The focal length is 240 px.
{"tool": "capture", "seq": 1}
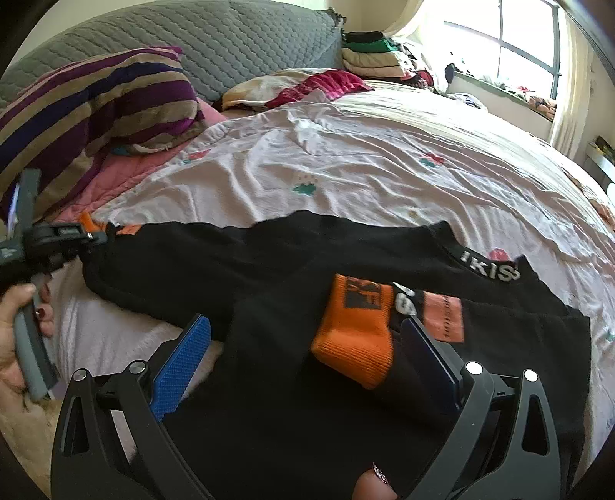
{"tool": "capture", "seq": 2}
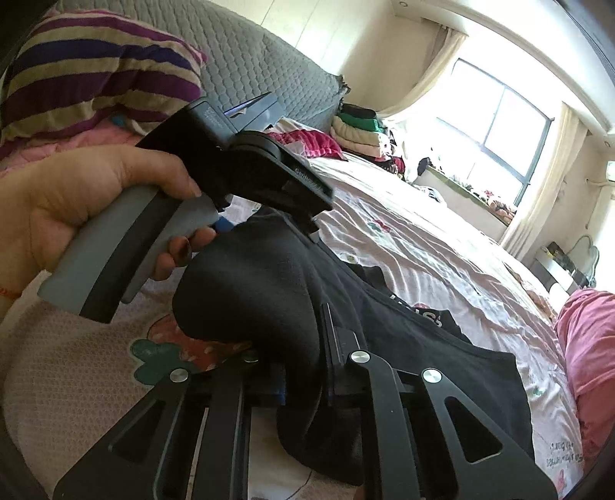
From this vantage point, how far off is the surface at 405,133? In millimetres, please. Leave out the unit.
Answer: 2165
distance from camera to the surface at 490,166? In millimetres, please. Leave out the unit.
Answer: 2414
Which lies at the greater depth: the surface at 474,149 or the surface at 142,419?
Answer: surface at 474,149
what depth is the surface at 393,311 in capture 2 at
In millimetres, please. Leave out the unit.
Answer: 246
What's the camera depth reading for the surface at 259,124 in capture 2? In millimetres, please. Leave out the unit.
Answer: 149
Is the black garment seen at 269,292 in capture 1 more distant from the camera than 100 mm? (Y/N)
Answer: Y
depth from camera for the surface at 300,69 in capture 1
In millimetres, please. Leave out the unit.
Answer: 770
